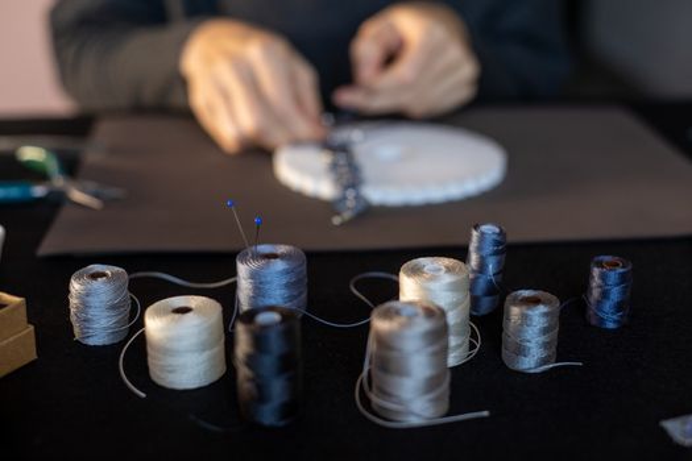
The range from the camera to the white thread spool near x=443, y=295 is 0.562m.
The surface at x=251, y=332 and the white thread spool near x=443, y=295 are 0.093m apart.
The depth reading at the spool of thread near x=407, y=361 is 0.522m.
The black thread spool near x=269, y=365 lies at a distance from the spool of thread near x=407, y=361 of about 0.055m.
